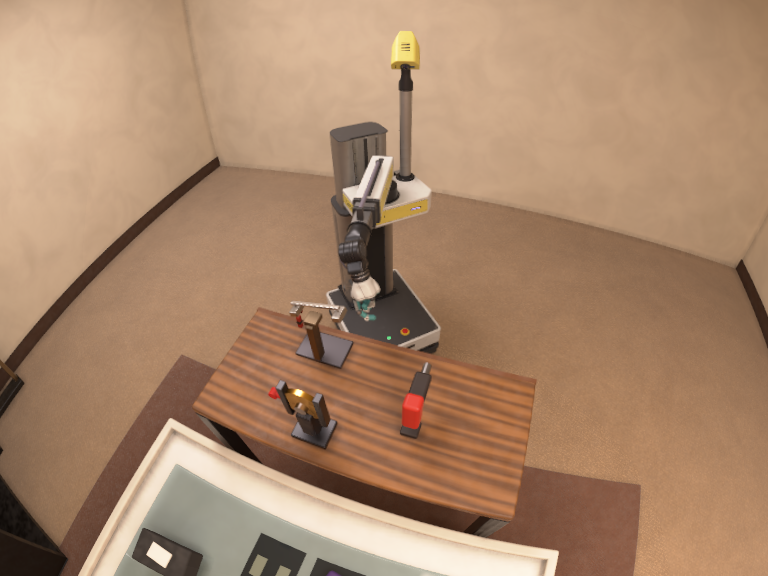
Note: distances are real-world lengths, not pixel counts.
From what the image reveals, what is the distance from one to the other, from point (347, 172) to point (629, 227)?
285.2 cm

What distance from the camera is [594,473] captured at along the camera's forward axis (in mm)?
1673

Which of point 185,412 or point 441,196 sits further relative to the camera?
point 441,196

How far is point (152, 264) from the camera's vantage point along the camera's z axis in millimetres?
2968

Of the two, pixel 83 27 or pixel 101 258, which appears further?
pixel 101 258

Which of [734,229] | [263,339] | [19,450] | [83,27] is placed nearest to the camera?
[263,339]

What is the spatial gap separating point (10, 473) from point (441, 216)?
4030 millimetres

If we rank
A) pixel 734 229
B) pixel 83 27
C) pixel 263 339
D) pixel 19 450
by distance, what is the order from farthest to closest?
1. pixel 734 229
2. pixel 83 27
3. pixel 19 450
4. pixel 263 339

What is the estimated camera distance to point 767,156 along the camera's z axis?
199.2 cm

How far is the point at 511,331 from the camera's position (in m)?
2.391

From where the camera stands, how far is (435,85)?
2873 millimetres

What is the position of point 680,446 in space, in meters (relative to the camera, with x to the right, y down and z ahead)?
(1.785, 0.954, 1.690)

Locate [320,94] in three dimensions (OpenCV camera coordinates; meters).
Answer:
(-0.594, -1.810, 3.250)

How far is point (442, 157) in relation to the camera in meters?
3.327

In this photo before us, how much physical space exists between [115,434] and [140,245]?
1.997 metres

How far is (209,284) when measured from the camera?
9.076 ft

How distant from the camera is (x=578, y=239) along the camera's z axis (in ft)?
10.092

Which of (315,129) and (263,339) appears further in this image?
(315,129)

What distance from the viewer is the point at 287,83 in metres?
3.257

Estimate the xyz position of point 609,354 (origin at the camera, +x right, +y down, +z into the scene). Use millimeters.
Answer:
(1491, 440, 2214)

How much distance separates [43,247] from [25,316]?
597 millimetres

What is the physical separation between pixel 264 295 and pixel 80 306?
1789 millimetres

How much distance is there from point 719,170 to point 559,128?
155.5 centimetres
